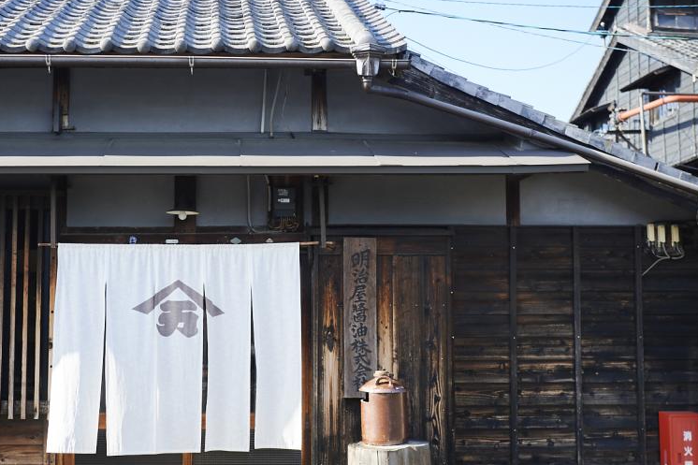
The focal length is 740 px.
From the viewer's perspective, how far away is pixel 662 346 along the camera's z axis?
25.4 ft

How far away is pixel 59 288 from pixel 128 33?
2670 mm

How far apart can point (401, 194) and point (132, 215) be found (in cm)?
265

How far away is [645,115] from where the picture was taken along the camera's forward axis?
805 inches

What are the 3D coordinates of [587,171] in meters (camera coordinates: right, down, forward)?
(2.25, -0.57, 7.40)

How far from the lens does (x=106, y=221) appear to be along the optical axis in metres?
7.00

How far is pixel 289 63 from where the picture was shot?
690 centimetres

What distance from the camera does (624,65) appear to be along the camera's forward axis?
22343 mm

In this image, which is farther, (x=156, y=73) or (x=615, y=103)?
(x=615, y=103)

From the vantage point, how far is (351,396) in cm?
697

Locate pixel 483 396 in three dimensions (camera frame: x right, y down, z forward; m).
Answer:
(1.29, 1.60, 7.40)

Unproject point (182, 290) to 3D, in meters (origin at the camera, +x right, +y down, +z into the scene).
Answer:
(-1.51, 0.53, 6.62)

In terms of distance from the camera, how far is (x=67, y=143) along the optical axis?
22.2 ft

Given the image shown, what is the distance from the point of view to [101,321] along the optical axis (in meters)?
6.49

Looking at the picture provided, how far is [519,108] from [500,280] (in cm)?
167

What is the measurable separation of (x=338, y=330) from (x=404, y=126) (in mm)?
2171

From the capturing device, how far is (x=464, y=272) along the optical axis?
24.6 feet

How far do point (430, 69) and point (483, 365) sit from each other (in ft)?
9.50

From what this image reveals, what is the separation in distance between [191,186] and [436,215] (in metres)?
2.43

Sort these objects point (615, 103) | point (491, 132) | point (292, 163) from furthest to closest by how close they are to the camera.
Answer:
point (615, 103) > point (491, 132) > point (292, 163)

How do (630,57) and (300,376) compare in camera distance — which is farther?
(630,57)

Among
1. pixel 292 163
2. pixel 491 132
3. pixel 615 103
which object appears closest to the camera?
pixel 292 163

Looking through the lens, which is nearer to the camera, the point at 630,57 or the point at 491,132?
the point at 491,132
